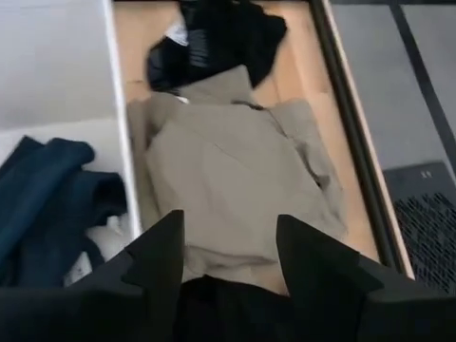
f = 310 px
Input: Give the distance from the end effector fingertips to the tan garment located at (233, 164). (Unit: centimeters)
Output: Approximately 27.7 cm
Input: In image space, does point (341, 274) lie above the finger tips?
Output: No
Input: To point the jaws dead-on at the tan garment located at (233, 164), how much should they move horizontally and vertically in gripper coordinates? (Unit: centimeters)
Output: Right by 2.6 cm, then down by 7.0 cm
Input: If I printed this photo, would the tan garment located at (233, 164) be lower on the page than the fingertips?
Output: No
